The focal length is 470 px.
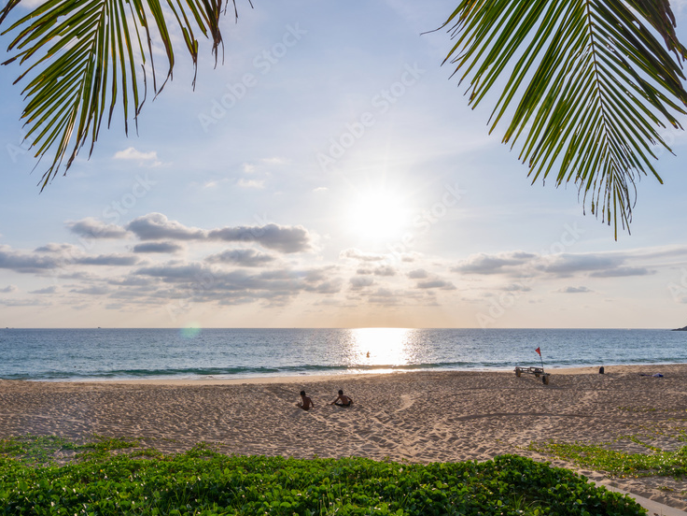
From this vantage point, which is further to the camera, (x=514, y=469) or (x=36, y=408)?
(x=36, y=408)

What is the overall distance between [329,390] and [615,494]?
56.8ft

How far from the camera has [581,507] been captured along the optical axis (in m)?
5.12

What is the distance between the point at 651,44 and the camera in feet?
6.20

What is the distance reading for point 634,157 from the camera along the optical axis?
249 cm

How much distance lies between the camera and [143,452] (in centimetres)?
957

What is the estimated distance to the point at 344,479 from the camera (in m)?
5.74

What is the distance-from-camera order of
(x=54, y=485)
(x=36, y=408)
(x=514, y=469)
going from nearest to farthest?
(x=54, y=485) < (x=514, y=469) < (x=36, y=408)

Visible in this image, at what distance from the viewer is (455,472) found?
5.98m

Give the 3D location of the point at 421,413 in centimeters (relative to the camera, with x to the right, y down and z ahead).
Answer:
(256, 523, 1596)

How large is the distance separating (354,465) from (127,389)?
19.0 metres

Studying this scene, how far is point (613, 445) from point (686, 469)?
323 cm

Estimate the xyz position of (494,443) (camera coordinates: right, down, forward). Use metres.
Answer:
(3.63, 4.53, 11.72)

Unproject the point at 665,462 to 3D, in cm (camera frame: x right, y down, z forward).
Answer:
(551, 354, 855)

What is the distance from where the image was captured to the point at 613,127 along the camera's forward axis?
242 cm

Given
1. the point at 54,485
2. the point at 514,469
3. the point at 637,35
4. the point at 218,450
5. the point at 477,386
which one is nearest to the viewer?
the point at 637,35

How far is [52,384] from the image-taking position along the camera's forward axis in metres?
24.5

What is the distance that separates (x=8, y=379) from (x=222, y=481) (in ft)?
102

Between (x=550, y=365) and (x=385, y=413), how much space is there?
3808 centimetres

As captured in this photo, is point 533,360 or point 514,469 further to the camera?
point 533,360

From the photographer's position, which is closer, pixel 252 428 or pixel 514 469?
pixel 514 469

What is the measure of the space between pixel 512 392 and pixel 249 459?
16076mm

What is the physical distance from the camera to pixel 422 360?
57794 millimetres
